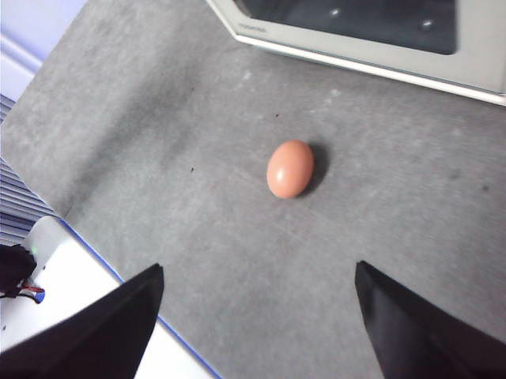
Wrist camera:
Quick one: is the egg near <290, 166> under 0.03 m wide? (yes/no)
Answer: No.
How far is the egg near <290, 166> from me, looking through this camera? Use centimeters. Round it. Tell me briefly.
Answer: The estimated depth of the egg near <290, 166> from the camera is 33 cm.
